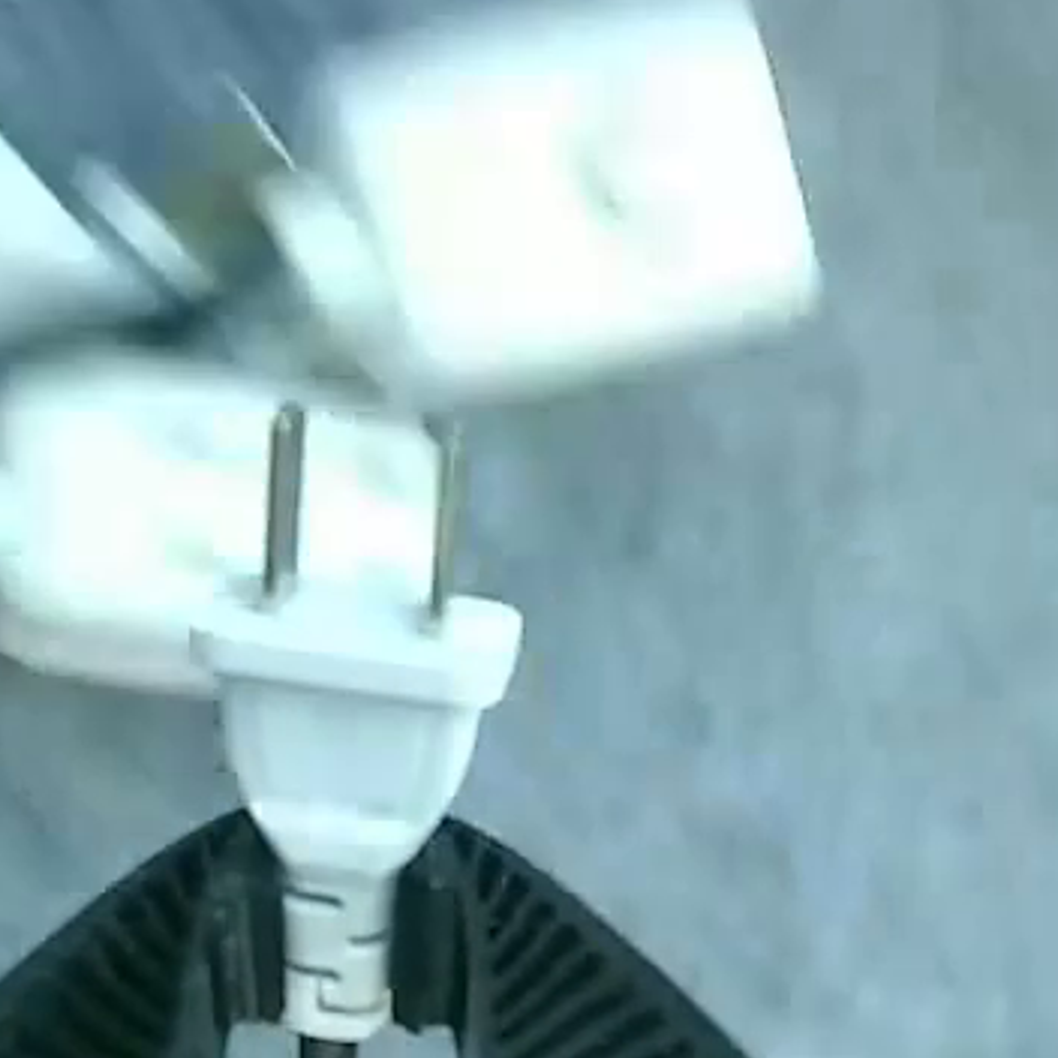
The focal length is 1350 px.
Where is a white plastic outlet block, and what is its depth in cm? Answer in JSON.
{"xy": [557, 205], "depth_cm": 13.9}
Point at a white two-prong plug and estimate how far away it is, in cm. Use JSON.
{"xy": [356, 692], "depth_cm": 12.0}
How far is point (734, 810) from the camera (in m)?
0.18
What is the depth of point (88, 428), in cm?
13.7
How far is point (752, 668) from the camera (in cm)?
18.3
